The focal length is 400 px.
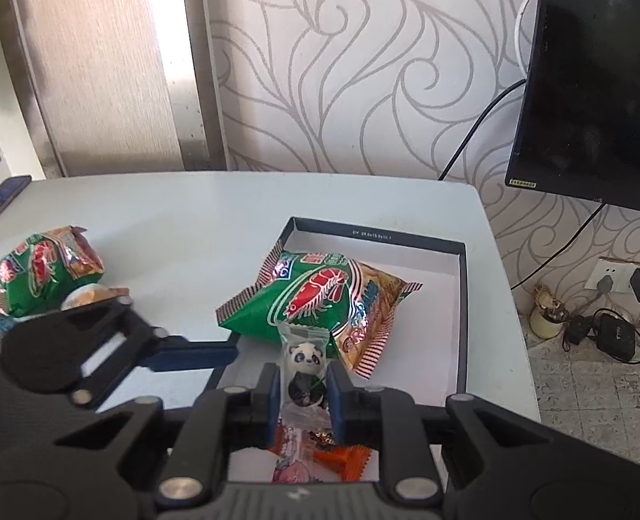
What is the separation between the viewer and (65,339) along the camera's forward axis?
156 mm

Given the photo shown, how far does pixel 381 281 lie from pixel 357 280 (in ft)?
0.092

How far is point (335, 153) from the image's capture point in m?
0.638

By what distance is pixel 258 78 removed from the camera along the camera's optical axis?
0.565 meters

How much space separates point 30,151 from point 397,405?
844 mm

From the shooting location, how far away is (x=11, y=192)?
0.539m

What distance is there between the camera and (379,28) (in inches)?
19.34

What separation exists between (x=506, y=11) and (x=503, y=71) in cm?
9.4

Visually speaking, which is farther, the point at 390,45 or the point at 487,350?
the point at 390,45

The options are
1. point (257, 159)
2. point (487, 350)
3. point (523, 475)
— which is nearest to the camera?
point (523, 475)

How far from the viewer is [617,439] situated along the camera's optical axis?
1.854 feet

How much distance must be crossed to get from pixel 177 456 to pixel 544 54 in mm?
541

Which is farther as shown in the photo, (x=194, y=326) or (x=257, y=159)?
(x=257, y=159)

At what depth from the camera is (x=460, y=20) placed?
1.515 feet

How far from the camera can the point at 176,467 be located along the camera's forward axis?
59 millimetres

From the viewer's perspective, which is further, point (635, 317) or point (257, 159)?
point (635, 317)

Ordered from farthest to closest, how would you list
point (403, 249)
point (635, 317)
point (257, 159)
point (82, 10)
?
1. point (635, 317)
2. point (257, 159)
3. point (82, 10)
4. point (403, 249)

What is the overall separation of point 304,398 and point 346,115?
53.6 centimetres

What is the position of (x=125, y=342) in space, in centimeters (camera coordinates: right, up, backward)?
(-9.3, -3.9, -17.4)

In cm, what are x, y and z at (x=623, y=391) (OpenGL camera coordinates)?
(65.1, -26.9, -64.1)

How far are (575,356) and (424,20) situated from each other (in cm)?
71.0

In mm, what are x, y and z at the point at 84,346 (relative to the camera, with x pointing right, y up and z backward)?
(-108, -39, -159)

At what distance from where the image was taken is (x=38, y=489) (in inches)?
1.77
